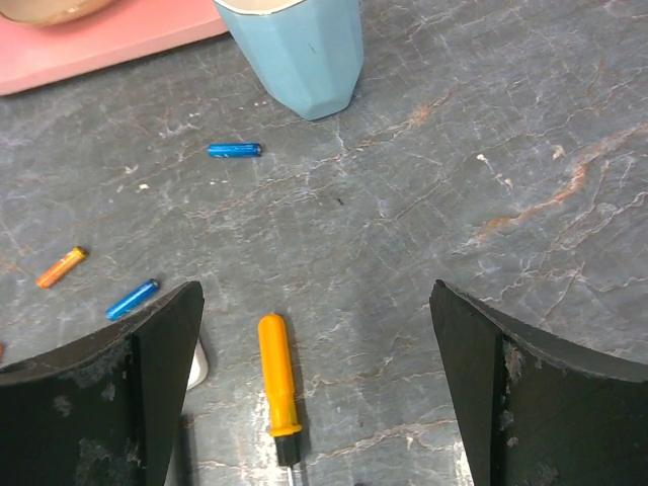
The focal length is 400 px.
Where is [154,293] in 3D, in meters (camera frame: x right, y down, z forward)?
(-0.125, 0.037, 0.293)

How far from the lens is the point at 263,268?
28.1cm

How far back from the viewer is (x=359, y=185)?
0.28 meters

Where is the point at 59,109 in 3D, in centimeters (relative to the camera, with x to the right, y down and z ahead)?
(-25.9, -13.2, 38.6)

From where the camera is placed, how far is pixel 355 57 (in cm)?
26.2

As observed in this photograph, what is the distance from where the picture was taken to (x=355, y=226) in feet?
0.90

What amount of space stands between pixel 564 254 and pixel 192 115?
0.996ft

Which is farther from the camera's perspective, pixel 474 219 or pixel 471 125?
pixel 471 125

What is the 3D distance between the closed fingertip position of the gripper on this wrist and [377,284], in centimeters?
11.6

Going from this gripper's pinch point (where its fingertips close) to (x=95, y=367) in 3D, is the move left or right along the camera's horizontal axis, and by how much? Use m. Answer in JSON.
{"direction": "left", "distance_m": 0.044}

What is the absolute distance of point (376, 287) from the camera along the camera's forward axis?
0.848 feet

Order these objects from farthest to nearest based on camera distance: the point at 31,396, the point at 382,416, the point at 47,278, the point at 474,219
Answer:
the point at 47,278 > the point at 474,219 > the point at 382,416 > the point at 31,396

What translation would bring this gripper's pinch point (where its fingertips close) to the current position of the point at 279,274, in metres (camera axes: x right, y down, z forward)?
(-0.027, 0.004, 0.127)

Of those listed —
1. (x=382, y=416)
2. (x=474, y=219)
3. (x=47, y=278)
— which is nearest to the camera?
(x=382, y=416)

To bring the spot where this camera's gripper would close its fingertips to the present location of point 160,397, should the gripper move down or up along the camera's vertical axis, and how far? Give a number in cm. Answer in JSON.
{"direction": "down", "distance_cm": 2.5}

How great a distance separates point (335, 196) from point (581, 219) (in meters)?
0.16

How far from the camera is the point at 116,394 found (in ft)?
0.28

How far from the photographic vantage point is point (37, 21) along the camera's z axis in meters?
0.35

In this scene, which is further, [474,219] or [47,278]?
[47,278]

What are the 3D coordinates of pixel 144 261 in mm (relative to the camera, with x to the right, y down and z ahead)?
(-138, 14, 306)

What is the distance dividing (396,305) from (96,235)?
9.80 inches

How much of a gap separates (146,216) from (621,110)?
0.35 m

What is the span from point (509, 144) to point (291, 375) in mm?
211

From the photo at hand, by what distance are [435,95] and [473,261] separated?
0.427 feet

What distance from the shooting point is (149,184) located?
32.9cm

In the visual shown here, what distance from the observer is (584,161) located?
25.4cm

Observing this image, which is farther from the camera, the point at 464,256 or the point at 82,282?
the point at 82,282
